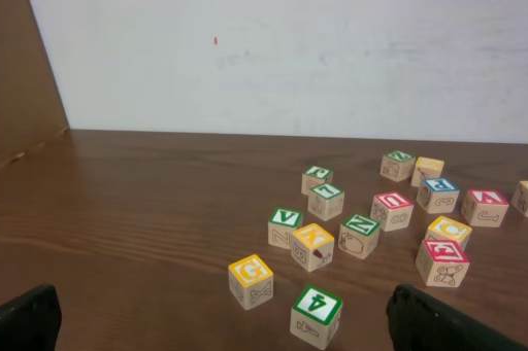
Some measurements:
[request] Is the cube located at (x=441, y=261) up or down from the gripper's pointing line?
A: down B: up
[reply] A
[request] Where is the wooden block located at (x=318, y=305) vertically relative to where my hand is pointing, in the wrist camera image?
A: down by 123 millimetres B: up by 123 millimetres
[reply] A
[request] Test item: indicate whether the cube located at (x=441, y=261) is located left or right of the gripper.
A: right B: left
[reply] A
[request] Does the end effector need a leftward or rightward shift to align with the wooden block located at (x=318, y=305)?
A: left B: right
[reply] B
